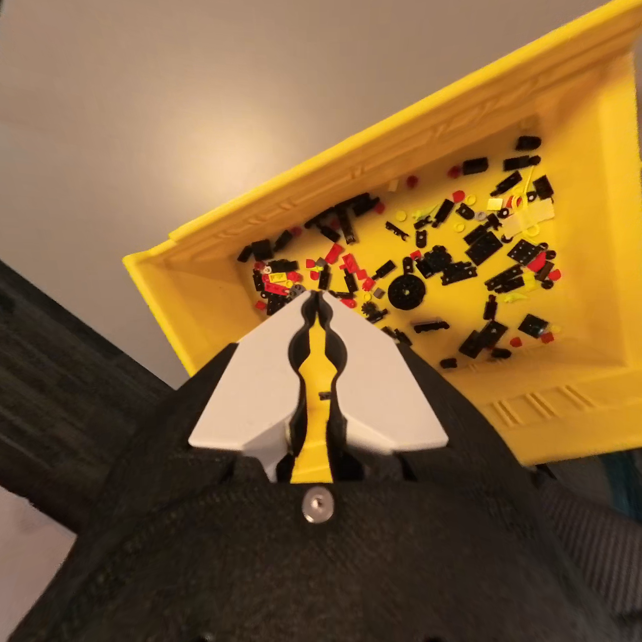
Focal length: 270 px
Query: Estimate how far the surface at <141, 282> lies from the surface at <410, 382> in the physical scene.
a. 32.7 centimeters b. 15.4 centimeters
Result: b. 15.4 centimeters
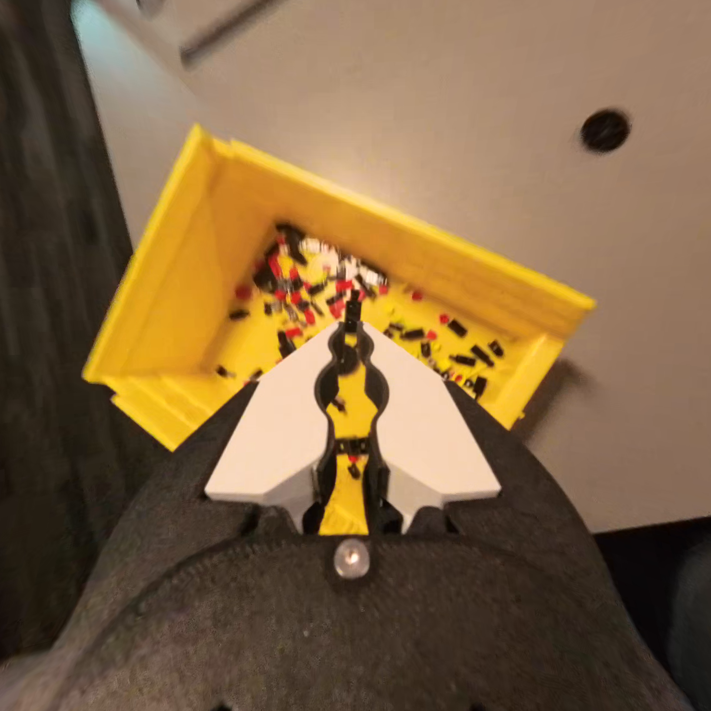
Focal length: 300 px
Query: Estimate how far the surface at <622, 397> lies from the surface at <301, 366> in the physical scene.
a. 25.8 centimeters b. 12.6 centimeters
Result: a. 25.8 centimeters
